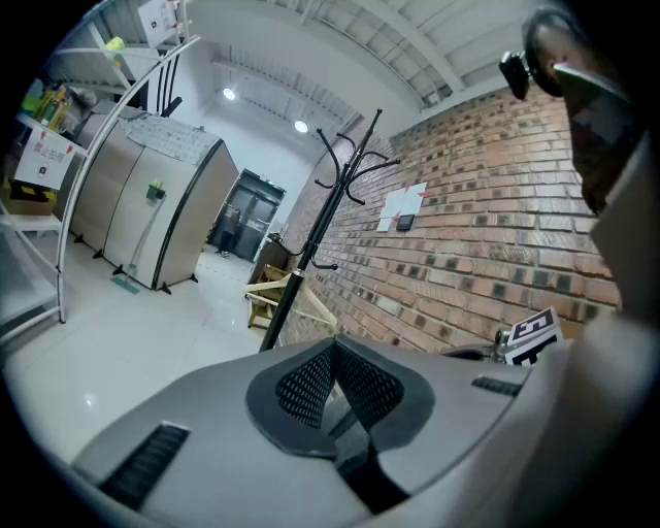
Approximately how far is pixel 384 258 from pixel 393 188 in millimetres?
532

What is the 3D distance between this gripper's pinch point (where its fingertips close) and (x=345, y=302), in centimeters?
84.4

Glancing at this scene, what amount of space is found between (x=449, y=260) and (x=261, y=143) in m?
6.458

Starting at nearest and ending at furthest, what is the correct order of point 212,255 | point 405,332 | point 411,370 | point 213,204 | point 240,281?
point 411,370
point 405,332
point 213,204
point 240,281
point 212,255

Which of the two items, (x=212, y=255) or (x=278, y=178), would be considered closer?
(x=212, y=255)

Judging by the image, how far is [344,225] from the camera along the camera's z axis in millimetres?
1358

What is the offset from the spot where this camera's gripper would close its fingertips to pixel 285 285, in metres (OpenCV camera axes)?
(-0.198, 0.041, 0.506)

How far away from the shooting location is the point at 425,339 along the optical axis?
46.7 cm

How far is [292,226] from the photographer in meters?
3.713

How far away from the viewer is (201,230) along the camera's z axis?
1.706m

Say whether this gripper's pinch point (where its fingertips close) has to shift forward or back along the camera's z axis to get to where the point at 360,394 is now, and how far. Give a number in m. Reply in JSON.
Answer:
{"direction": "back", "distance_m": 0.034}

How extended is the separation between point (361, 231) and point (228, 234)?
15.611ft

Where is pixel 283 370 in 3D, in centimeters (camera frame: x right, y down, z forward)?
(-2.4, 5.3, 6.5)

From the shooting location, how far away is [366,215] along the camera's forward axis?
1.128 m

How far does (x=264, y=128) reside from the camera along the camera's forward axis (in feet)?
14.194

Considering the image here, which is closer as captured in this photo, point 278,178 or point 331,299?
point 331,299

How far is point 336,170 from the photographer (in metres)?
0.583

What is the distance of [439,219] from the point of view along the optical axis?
1.962 ft

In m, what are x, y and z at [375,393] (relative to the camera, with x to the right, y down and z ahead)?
(0.023, 0.070, 0.067)

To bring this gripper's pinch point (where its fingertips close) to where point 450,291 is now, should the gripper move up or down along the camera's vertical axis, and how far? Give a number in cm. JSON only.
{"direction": "down", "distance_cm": 4.9}

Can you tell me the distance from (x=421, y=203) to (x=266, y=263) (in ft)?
7.228

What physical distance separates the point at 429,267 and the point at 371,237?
1.518ft

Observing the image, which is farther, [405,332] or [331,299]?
[331,299]

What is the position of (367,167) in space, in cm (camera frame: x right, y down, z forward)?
(37.7, -99.8, 147.0)

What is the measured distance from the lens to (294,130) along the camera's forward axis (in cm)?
473.8

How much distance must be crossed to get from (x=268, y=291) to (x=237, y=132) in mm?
5845

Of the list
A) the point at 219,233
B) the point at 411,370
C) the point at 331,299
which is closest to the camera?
the point at 411,370
